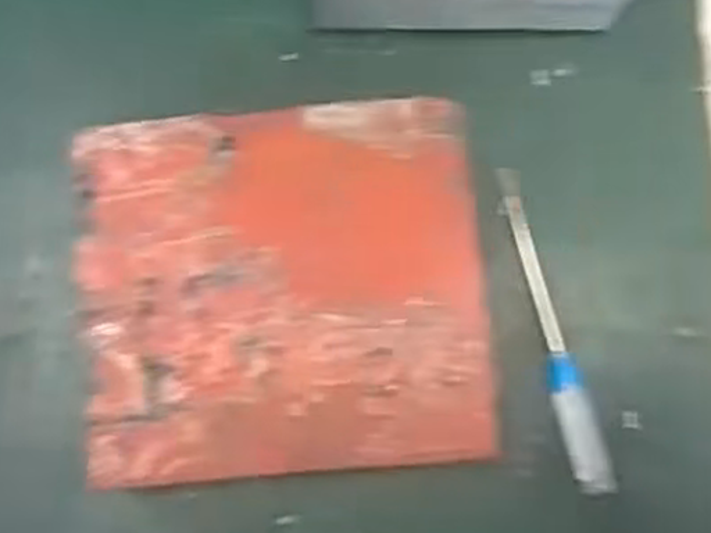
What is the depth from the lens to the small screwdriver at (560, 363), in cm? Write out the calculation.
Edge pixels: (501, 173), (600, 495)
Actual span across the line of sight ≈ 13.0 cm
Apparent span = √((600 - 501)² + (495 - 173)²) = 337 px
Focal length ≈ 1040 px
Distance from the camera = focal length · actual span / apparent span = 1040 · 13.0 / 337 = 40.1 cm
